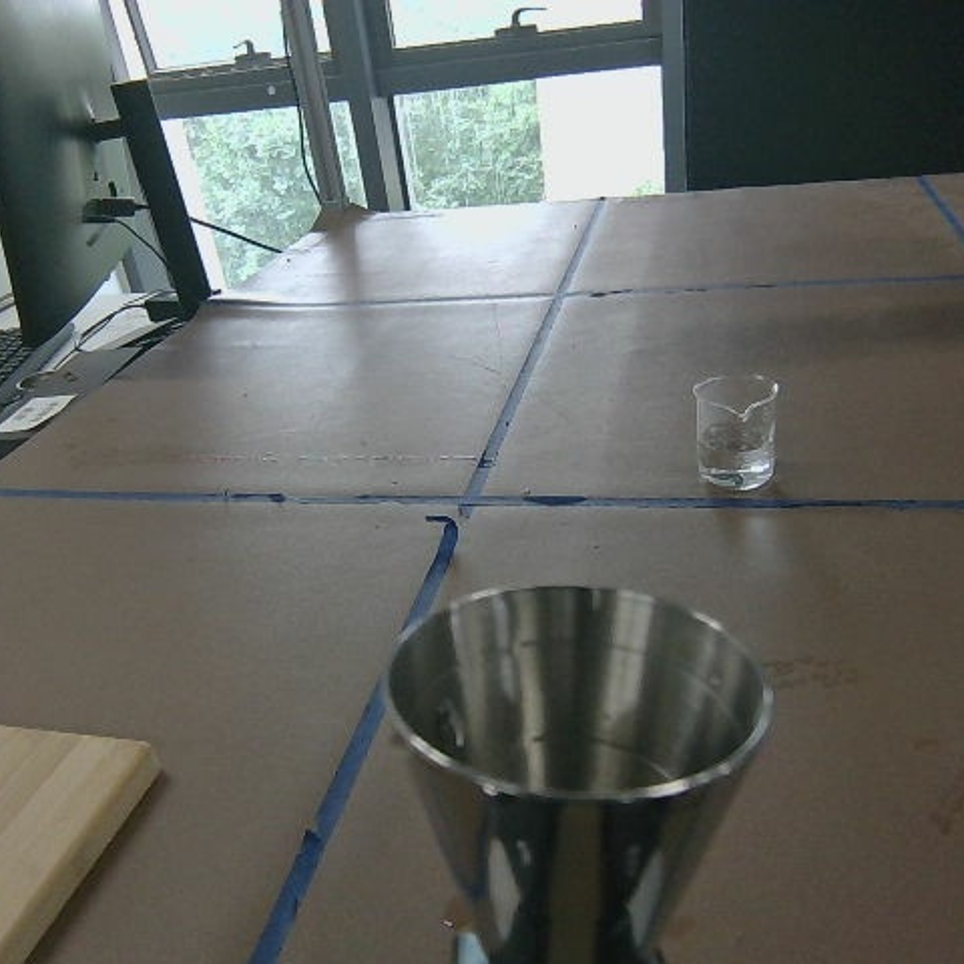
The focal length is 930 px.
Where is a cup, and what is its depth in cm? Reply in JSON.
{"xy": [744, 470], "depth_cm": 57.1}
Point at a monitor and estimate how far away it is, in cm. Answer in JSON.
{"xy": [53, 129], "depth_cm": 92.7}
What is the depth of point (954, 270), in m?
0.862
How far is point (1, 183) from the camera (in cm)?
81.0
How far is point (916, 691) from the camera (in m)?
0.411
